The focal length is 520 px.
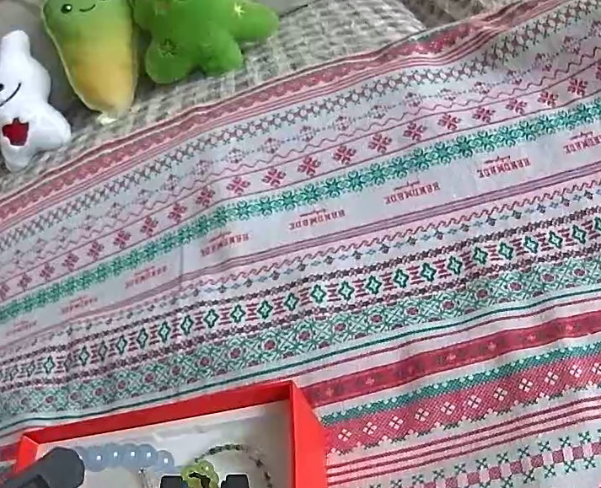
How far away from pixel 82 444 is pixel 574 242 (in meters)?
0.337

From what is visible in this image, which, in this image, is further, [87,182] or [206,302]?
[87,182]

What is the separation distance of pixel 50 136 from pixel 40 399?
411 mm

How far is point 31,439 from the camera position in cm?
27.9

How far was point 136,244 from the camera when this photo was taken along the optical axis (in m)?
0.432

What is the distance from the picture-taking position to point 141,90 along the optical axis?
0.670m

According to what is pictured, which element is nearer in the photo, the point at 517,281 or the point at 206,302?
the point at 517,281

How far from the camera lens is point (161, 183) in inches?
17.61

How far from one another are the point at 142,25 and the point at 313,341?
49.4cm

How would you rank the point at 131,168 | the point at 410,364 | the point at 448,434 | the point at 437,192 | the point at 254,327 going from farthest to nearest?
the point at 131,168, the point at 437,192, the point at 254,327, the point at 410,364, the point at 448,434

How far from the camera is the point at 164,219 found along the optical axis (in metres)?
0.430

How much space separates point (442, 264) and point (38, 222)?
15.23 inches

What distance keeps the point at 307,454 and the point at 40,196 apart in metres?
0.409

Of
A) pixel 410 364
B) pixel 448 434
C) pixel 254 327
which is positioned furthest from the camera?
pixel 254 327

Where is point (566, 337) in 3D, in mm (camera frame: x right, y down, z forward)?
(149, 43, 258)

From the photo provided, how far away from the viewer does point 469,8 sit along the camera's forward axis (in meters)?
0.550

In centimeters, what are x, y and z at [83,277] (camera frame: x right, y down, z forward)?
(-19.3, 2.6, 43.7)

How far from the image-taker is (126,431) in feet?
0.883

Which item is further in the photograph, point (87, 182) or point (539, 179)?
point (87, 182)

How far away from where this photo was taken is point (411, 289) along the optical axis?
0.323 m

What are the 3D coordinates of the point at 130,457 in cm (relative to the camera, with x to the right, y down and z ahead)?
(-9.3, 11.6, 25.7)

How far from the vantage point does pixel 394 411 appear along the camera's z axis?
0.272m

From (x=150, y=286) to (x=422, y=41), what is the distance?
325mm
